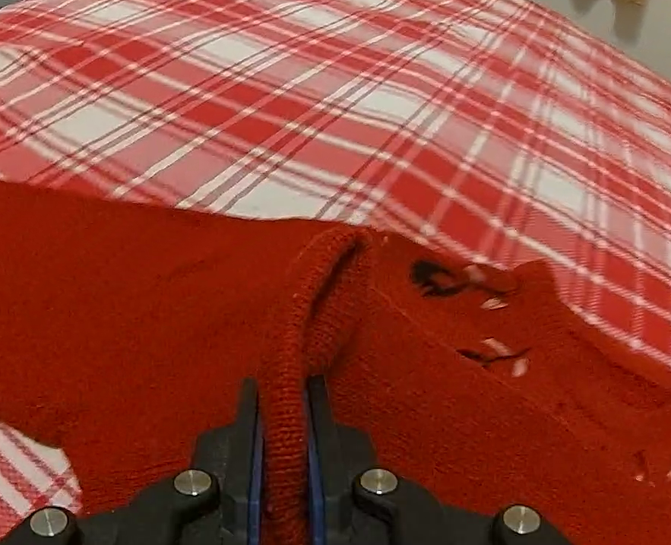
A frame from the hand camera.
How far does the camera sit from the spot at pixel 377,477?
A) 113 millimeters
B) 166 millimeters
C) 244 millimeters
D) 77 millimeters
D)
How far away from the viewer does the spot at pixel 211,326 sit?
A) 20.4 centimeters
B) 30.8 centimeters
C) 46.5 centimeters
A)
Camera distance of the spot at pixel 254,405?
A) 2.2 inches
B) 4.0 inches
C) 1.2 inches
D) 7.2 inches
B)
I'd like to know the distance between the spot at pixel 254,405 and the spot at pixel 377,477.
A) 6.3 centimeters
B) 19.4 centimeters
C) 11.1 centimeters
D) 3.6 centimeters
D)
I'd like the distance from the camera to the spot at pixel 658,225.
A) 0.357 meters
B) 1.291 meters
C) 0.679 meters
A)
